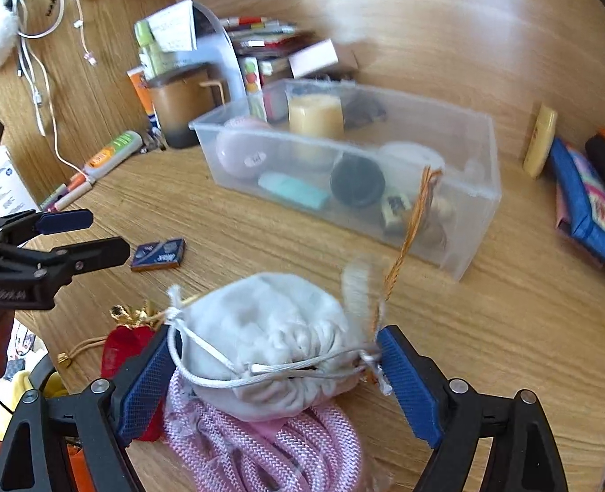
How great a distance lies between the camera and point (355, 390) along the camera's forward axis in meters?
0.13

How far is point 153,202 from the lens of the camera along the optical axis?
0.27 metres

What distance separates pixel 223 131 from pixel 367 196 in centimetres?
12.7

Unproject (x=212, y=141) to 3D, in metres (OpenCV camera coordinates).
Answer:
(-0.079, -0.096, 0.228)

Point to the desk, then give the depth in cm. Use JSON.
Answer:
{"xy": [505, 327], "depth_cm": 14.8}

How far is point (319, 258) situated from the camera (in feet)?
0.66

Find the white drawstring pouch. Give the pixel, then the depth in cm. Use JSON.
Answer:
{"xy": [269, 340], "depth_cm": 9.7}

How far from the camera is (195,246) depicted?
0.716 ft

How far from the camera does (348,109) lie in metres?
0.30

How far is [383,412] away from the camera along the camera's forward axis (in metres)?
0.12

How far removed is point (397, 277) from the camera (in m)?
0.18

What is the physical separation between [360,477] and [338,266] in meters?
0.14

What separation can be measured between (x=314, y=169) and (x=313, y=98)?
116mm

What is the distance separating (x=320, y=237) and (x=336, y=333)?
0.12 metres

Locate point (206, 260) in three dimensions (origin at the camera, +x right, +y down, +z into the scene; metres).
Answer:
(-0.076, 0.011, 0.207)

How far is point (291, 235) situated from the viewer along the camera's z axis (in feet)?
0.72

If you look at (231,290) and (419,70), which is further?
(419,70)

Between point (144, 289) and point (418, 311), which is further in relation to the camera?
point (144, 289)

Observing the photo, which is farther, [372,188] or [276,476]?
[372,188]
